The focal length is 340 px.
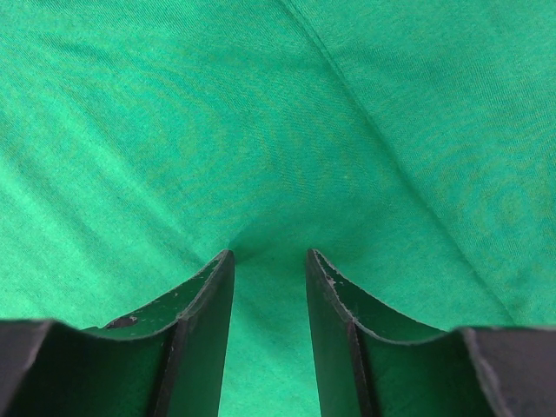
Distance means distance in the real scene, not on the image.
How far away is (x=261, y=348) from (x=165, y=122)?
4.59 inches

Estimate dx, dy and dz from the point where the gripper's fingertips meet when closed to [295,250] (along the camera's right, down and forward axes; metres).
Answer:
(0.012, -0.003, 0.004)

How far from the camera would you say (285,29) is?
12.5cm

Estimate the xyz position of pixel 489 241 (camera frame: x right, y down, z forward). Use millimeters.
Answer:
(90, 13, 143)

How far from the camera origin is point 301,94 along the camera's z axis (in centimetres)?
13.2

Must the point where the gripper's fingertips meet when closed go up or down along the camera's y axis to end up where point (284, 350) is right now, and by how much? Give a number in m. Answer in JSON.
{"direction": "down", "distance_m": 0.049}

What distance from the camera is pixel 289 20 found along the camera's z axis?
12.4 centimetres

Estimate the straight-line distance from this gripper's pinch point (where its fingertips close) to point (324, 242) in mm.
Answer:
25

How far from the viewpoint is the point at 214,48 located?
12.9cm

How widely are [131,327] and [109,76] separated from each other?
108 mm

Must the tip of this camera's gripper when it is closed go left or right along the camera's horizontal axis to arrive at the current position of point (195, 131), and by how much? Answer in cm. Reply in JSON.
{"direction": "left", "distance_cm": 3.0}

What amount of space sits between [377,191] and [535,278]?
0.08 m

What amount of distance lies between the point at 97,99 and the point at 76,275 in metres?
0.09

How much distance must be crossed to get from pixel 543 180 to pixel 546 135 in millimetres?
18

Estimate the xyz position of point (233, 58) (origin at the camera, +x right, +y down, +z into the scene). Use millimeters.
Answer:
(-17, -58, 130)

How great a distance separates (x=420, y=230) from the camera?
0.15 m

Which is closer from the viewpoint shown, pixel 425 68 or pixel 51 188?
pixel 425 68

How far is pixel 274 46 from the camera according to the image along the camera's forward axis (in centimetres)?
12.7

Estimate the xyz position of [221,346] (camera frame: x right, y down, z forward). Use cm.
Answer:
(-1.8, 4.4, 11.0)

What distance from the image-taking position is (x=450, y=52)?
12.3 cm

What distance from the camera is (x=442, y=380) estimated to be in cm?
3.7

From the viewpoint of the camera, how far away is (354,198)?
0.471 ft

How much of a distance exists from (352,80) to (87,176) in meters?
0.12

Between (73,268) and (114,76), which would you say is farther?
(73,268)

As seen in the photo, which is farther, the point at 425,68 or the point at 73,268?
the point at 73,268
